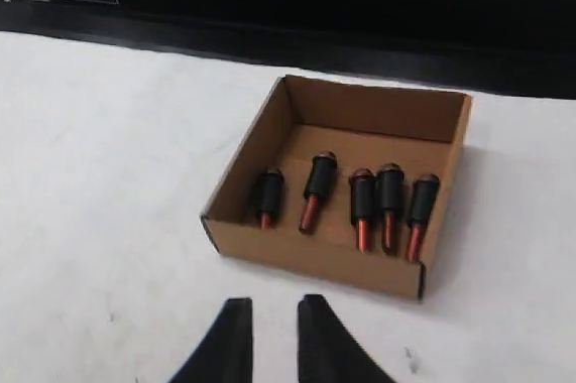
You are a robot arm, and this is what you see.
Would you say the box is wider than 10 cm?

Yes.

